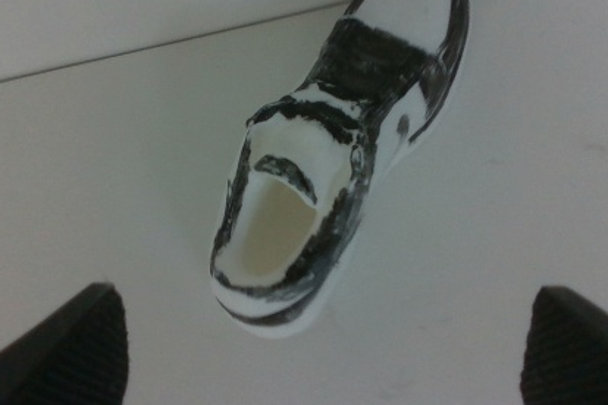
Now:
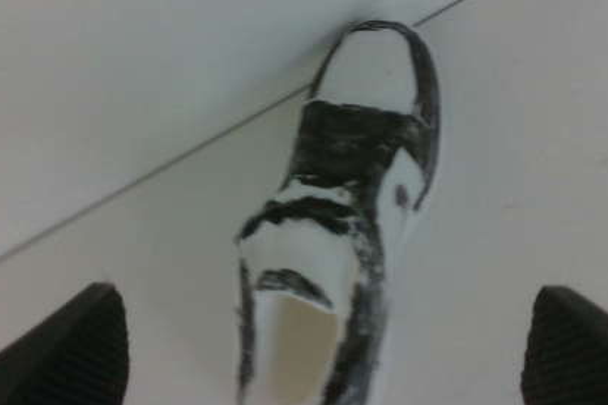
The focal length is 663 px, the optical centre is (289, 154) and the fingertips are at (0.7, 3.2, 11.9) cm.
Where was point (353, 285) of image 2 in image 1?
[340, 189]
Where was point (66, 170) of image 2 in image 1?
[99, 15]
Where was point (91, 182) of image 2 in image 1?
[119, 33]
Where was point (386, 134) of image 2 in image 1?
[408, 67]
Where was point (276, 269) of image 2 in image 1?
[277, 156]
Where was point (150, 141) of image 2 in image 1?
[185, 10]
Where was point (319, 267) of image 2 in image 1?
[315, 166]
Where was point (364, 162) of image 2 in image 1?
[381, 86]
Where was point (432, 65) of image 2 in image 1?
[468, 16]
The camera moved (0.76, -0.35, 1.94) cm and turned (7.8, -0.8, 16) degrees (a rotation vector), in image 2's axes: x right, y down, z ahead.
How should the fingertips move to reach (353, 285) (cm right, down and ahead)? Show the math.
In image 1: (340, 189)
Lens distortion: small
With the camera's turn undone = (340, 189) rotated by (-7.8, 0.8, -16) degrees = (371, 263)
Disparity in y = 263 - 285 = -22 px
Pixels from centre = 263 - 154 = 109 px
Depth = (focal length × move down - pixels from centre × move ahead) / disparity = (663 × (-0.35) - 109 × 1.94) / (-22) = (-232.05 - 211.46) / (-22) = -443.51 / (-22) = 20.2 cm
Right of the camera = (x - centre x) × depth / focal length = (353 - 289) × 20.2 / 663 = 1.9 cm
Down from the camera = (y - centre y) × depth / focal length = (285 - 154) × 20.2 / 663 = 4.0 cm
Offset = (right, down, depth) - fingertips = (1.9, 4.0, 20.2) - (0.7, 3.2, 11.9) = (1.2, 0.8, 8.3) cm
Is that point where the fingertips would close? no
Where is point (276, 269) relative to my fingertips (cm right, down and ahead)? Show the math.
In image 1: (277, 156)
Lens distortion: small
With the camera's turn undone = (277, 156) rotated by (-7.8, 0.8, -16) degrees = (300, 248)
Disparity in x = 300 - 276 = 24 px
Pixels from centre = 300 - 289 = 11 px
Depth = (focal length × move right - pixels from centre × move ahead) / disparity = (663 × 0.76 - 11 × 1.94) / 24 = (503.88 - 21.34) / 24 = 482.54 / 24 = 20.1 cm
Right of the camera = (x - centre x) × depth / focal length = (276 - 289) × 20.1 / 663 = -0.4 cm
Down from the camera = (y - centre y) × depth / focal length = (269 - 154) × 20.1 / 663 = 3.5 cm
Offset = (right, down, depth) - fingertips = (-0.4, 3.5, 20.1) - (0.7, 3.2, 11.9) = (-1.1, 0.3, 8.2) cm
Is that point where the fingertips would close? no
